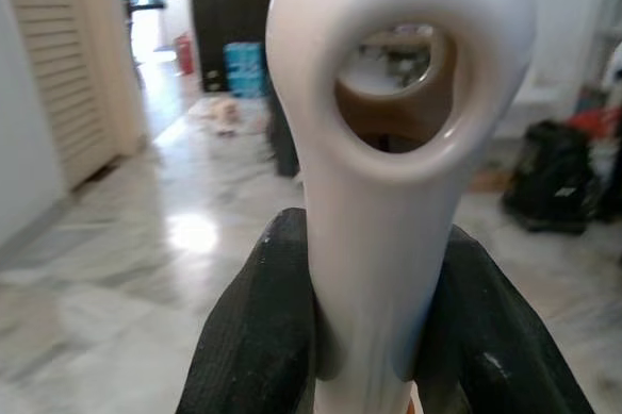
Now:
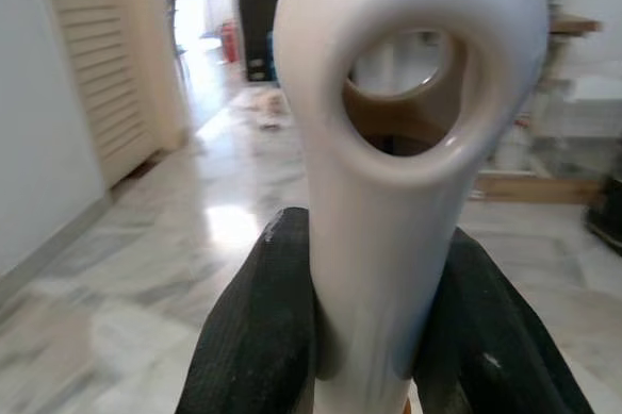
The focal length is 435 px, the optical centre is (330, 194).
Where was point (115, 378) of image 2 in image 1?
[85, 346]
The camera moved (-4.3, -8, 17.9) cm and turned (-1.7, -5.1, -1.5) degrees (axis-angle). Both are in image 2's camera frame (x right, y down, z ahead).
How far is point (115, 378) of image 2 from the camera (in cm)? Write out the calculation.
Same point in image 1: (85, 346)
Lens distortion: small
Without the rotation = (85, 346) rotated by (1.7, 5.1, 1.5) degrees = (132, 320)
Shift in y = 320 - 378 = -58 px
Pixels from centre = 320 - 194 = 126 px
Depth = (focal length * move down - pixels from centre * move ahead) / shift = (435 * (-8) - 126 * 17.9) / (-58) = (-3480 - 2255.4) / (-58) = -5735.4 / (-58) = 98.9 cm
